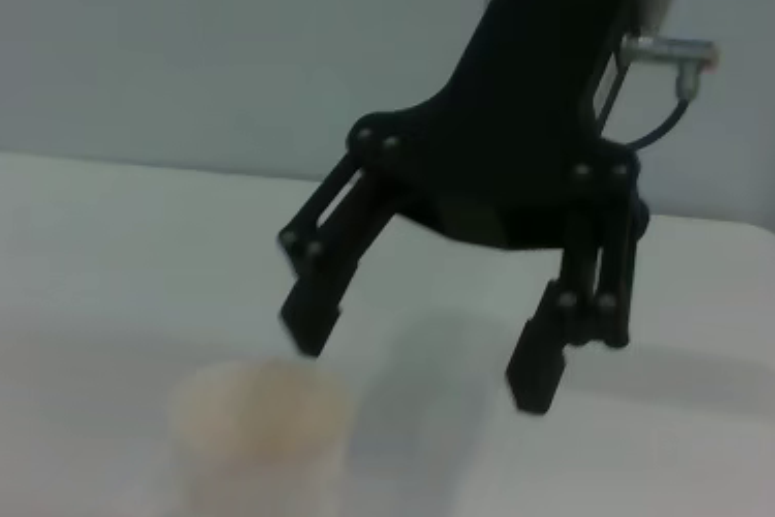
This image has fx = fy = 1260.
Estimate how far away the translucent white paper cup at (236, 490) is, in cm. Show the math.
Actual size ≈ 5.8 cm
Opposite edges: (180, 490), (337, 490)
Apparent size = 337 - 180 = 157 px
Depth = focal length * actual size / apparent size = 1260 * 5.8 / 157 = 46.5 cm
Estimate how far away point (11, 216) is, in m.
0.853
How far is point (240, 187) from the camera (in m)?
0.919
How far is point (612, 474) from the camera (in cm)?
58.4
